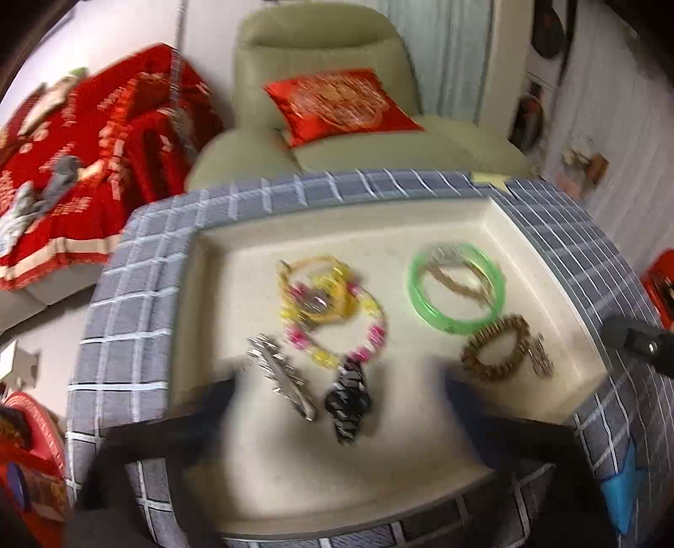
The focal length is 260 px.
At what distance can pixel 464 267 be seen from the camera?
7.81 inches

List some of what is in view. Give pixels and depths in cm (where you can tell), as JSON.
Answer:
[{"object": "green bangle", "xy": [457, 289]}, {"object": "silver spiked clip", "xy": [282, 377], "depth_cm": 14.1}, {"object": "brown coil hair tie", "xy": [495, 348]}, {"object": "pink-yellow bead bracelet", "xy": [333, 325]}, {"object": "cream tray", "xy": [548, 270], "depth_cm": 17.4}]

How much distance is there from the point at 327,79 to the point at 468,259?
835 millimetres

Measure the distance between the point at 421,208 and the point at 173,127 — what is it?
693 mm

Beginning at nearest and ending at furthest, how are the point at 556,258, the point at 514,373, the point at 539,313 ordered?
the point at 514,373
the point at 539,313
the point at 556,258

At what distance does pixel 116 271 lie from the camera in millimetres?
196

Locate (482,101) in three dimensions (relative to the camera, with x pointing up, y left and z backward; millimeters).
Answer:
(807, -615, -778)

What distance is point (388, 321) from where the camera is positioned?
6.72 inches

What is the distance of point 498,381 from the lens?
142 millimetres

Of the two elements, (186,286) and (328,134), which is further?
(328,134)

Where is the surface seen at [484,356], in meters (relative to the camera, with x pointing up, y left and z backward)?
(-0.046, -0.099, -0.154)

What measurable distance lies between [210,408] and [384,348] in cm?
10.8

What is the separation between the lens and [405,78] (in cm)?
84.2

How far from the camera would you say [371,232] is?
0.23 meters

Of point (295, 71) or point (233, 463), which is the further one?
point (295, 71)

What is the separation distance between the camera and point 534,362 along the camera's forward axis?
14.7cm

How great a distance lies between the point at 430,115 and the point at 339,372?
109.5 cm

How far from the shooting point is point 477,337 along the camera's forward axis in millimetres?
151
